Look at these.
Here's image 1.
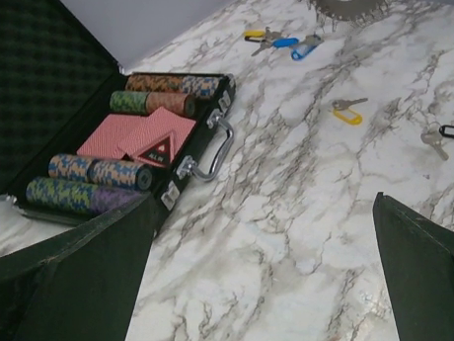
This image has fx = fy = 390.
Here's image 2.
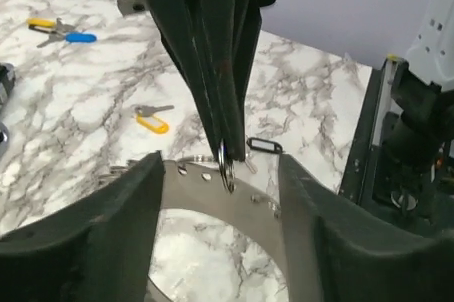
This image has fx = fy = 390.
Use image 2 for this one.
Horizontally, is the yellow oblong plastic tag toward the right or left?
left

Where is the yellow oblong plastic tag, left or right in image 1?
right

